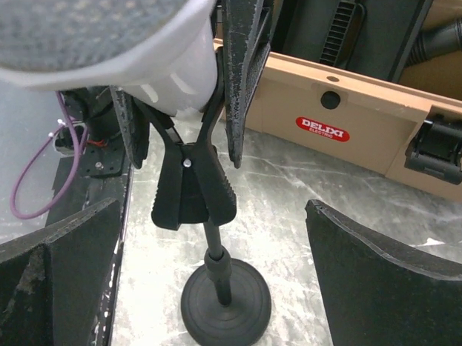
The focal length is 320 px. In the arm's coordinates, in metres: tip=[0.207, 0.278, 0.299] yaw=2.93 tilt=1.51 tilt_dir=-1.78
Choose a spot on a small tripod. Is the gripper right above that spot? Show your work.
Small tripod: pixel (225, 299)
Where the gripper would land: (211, 207)
Offset right in the picture ≈ -0.014 m, ignoring height (the point only appears right of the landing spot because of the viewpoint)
Offset up in the picture ≈ 0.023 m, ignoring height (the point only appears below the landing spot because of the viewpoint)
Picture right, in the arm's axes = (cos(yaw), sin(yaw)) = (cos(2.93), sin(2.93)) = (-0.978, 0.210)
Picture up, in the arm's axes = (-sin(yaw), cos(yaw)) = (-0.210, -0.978)
Move = offset right × picture right + offset up × picture up = -0.014 × (-0.978, 0.210) + 0.023 × (-0.210, -0.978) = (0.009, -0.025) m
New position = tip + move = (0.207, 0.278) + (0.009, -0.025) = (0.216, 0.253) m
Length of the move = √(0.009² + (-0.025)²) = 0.027 m
Lined up (within 0.02 m)? 0.027 ≥ 0.02, so no
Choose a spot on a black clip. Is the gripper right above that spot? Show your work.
Black clip: pixel (437, 147)
Where the gripper would land: (211, 207)
Offset right in the picture ≈ 0.223 m
Offset up in the picture ≈ 0.147 m
Picture right, in the arm's axes = (cos(yaw), sin(yaw)) = (cos(2.93), sin(2.93)) = (-0.978, 0.210)
Picture up, in the arm's axes = (-sin(yaw), cos(yaw)) = (-0.210, -0.978)
Move = offset right × picture right + offset up × picture up = 0.223 × (-0.978, 0.210) + 0.147 × (-0.210, -0.978) = (-0.249, -0.097) m
New position = tip + move = (0.207, 0.278) + (-0.249, -0.097) = (-0.042, 0.181) m
Length of the move = √((-0.249)² + (-0.097)²) = 0.267 m
Lined up (within 0.02 m)? 0.267 ≥ 0.02, so no
